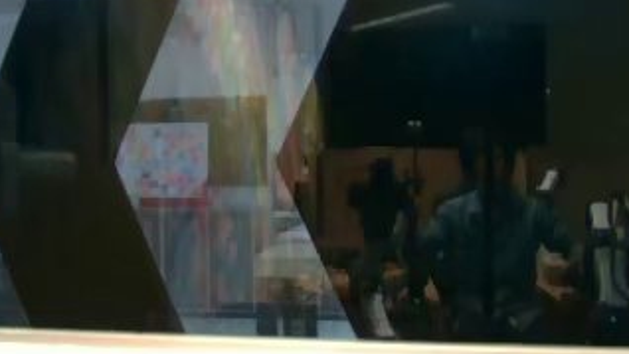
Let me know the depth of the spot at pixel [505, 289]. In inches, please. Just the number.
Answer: 28.3
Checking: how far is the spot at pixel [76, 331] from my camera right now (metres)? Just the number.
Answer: 0.784
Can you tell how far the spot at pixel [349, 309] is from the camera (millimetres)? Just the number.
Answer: 740
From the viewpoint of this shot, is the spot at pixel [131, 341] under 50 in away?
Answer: Yes.
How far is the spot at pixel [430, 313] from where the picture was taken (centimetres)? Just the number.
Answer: 72.9
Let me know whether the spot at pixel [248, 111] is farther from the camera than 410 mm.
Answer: Yes.
